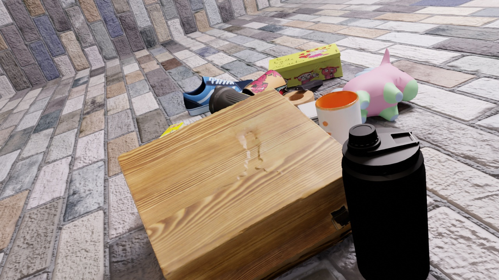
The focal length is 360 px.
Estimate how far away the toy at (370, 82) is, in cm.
80.1
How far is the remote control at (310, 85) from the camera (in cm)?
101.0
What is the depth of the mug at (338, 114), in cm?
70.6
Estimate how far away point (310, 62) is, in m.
1.081
